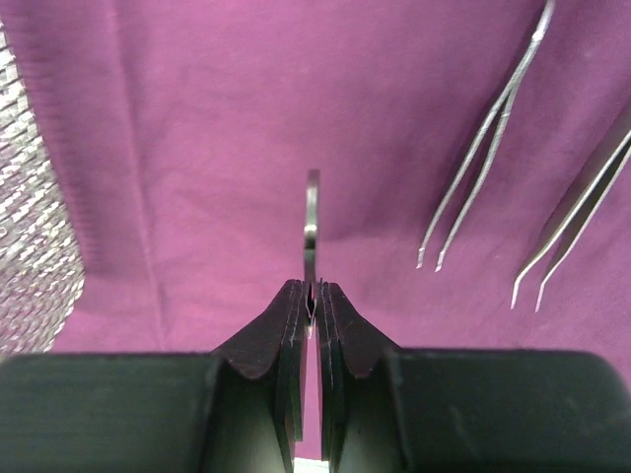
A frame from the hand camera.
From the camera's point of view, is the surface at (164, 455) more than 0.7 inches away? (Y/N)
Y
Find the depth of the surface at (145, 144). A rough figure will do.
6 inches
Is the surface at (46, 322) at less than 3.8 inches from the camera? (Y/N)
N
